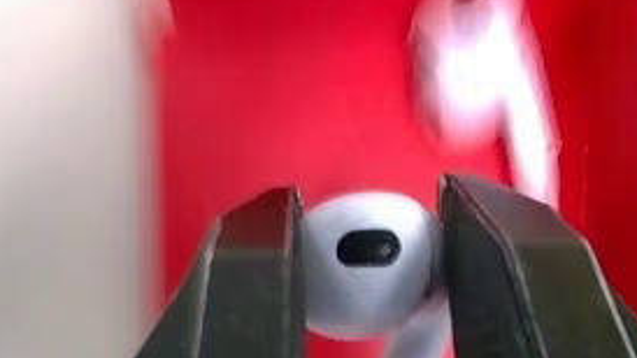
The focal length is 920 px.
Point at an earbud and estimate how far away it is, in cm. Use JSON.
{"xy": [480, 73], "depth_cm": 16.3}
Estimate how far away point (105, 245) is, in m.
0.159
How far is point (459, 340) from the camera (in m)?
0.091
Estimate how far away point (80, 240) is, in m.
0.159
